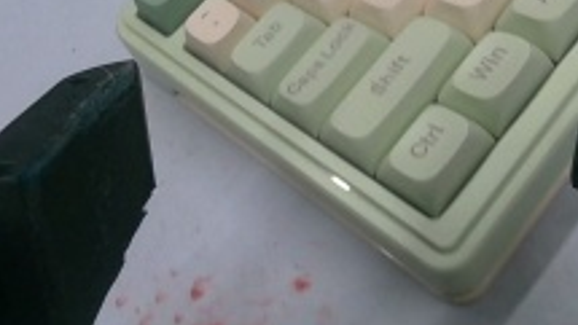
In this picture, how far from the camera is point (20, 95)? about 25.1 cm
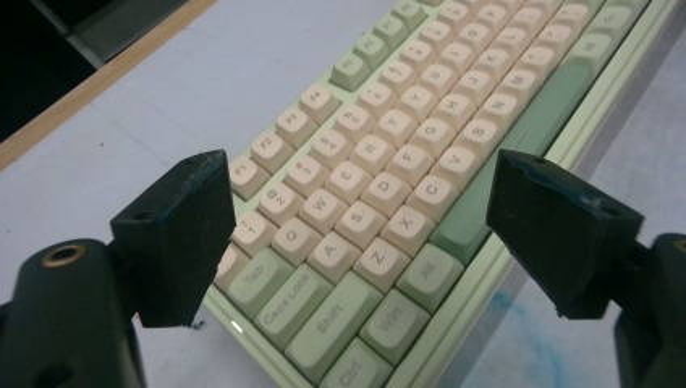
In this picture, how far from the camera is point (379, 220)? about 15.3 cm
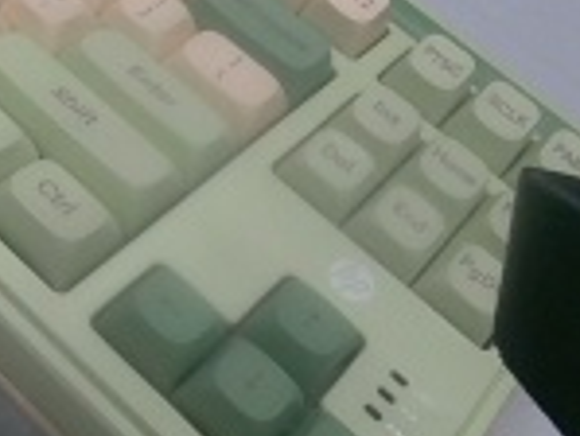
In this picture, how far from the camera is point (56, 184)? about 15.4 cm
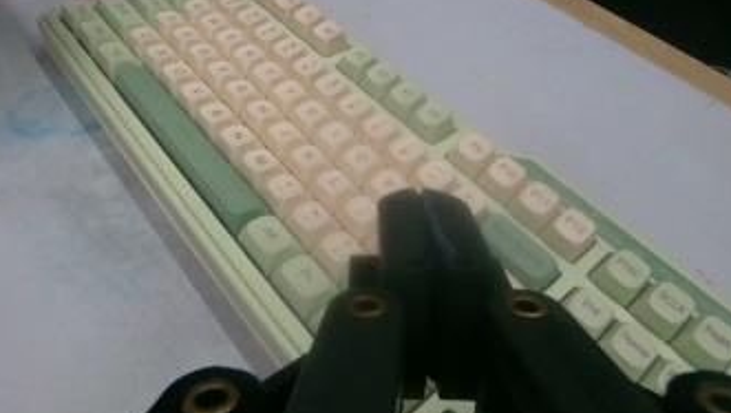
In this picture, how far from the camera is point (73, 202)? about 22.1 cm
